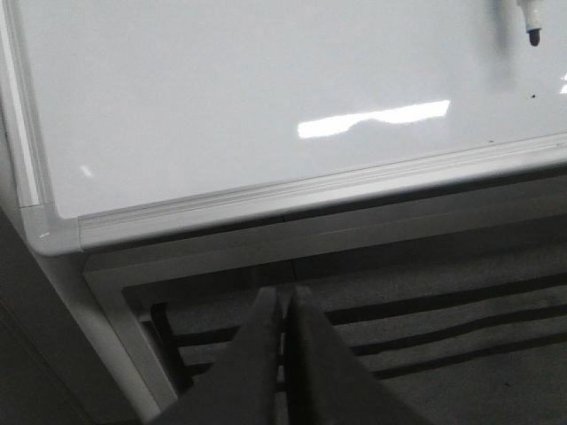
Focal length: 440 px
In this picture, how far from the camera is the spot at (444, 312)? Approx. 35.5 cm.
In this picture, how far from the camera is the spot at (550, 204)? Approx. 28.5 cm.
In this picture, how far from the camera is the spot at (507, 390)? Approx. 43.5 cm.
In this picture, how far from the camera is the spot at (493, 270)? Approx. 33.4 cm.
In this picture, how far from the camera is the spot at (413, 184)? Approx. 24.8 cm.
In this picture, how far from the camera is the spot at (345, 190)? Approx. 25.0 cm.
